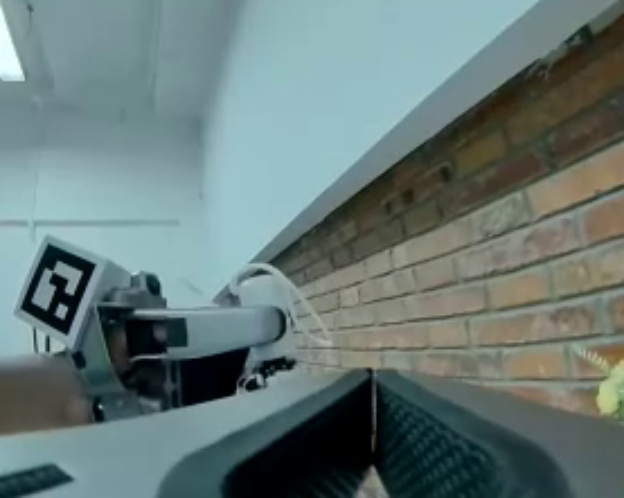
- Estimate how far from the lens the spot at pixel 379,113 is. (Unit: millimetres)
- 525mm
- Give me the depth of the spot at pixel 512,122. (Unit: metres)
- 0.433m
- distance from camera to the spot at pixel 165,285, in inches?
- 108.6in
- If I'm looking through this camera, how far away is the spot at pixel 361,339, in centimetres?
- 91.2cm
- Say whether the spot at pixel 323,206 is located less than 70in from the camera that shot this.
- Yep
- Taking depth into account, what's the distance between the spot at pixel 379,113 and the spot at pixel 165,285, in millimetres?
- 2631mm
